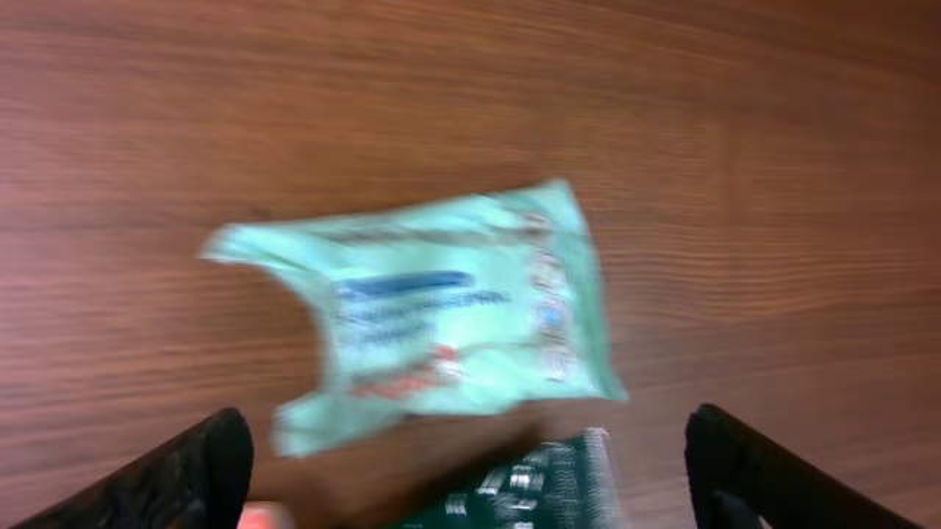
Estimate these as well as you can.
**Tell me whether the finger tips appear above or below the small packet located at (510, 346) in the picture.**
below

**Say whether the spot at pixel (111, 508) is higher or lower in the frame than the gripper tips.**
lower

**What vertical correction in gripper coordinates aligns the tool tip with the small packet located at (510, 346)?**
0.020 meters down

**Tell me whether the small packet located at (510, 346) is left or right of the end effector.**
right

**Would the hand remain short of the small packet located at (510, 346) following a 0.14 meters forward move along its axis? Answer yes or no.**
no

